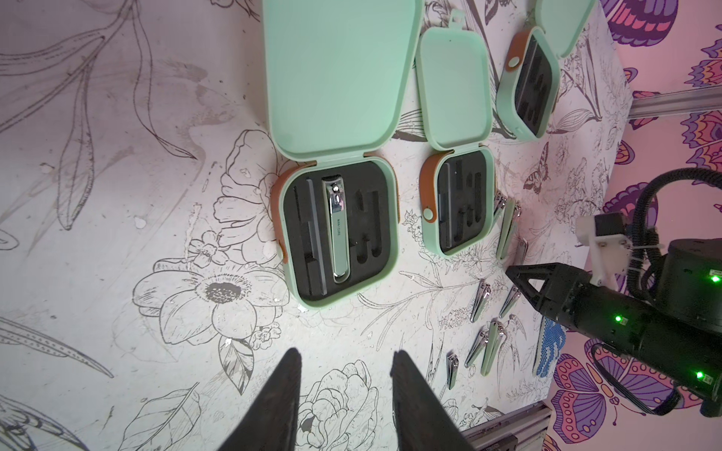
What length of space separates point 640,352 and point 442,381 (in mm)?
208

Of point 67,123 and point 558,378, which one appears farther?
point 558,378

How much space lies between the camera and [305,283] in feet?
0.66

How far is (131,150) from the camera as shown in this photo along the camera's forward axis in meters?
0.14

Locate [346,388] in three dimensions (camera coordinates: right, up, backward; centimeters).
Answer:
(-0.2, -16.0, -25.9)

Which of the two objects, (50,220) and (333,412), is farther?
(333,412)

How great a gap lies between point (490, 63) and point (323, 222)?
27.6cm

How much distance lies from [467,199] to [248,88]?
0.821 ft

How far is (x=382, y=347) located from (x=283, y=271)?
0.485ft

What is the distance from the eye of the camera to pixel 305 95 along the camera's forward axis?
156 mm

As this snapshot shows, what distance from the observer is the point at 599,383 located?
0.58 meters

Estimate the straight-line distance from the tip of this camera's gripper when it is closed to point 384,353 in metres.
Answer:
0.21

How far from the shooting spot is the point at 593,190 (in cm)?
54.9

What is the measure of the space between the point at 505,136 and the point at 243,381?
1.304 ft

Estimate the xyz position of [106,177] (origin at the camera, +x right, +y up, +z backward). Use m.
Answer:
(-0.134, 0.023, -0.140)

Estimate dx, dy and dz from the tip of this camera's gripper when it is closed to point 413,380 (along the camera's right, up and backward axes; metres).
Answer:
(0.019, 0.006, 0.020)

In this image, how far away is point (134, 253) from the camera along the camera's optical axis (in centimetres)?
15.2

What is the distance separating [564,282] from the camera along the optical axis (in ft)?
1.01

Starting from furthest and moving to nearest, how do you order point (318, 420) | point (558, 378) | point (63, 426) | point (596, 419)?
point (558, 378)
point (596, 419)
point (318, 420)
point (63, 426)

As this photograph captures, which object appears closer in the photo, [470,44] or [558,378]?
[470,44]

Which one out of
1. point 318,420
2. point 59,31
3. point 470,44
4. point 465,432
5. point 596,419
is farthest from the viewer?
point 596,419

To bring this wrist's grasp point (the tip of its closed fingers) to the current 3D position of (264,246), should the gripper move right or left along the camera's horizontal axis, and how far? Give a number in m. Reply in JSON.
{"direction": "left", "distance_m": 0.064}

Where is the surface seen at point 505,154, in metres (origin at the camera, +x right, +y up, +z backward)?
(0.215, 0.087, -0.346)

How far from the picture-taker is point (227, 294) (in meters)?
0.18

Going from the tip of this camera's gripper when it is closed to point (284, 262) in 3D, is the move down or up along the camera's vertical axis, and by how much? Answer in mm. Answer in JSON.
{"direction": "up", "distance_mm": 22}

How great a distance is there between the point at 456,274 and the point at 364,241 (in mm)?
168

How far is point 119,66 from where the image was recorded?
136 mm
